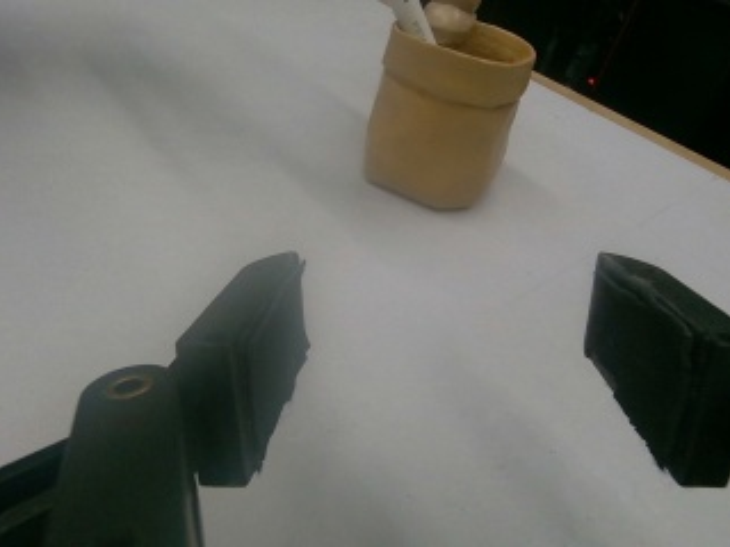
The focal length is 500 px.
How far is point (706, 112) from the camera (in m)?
1.441
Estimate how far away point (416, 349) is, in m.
0.179
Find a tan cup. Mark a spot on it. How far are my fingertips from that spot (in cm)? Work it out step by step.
Where the fingertips would meet: at (446, 302), depth ~ 11.2 cm
Tan cup: at (450, 90), depth ~ 21.3 cm
Forward = object depth - fingertip depth = 21.3 - 11.2 = 10.1 cm
Right of the fingertips ~ 1.0 cm
Down from the fingertips ~ -8.5 cm
Distance = sqrt(forward**2 + right**2 + down**2) = sqrt(10.1**2 + 1.0**2 + (-8.5)**2) = 13.2 cm
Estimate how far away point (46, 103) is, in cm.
25.3
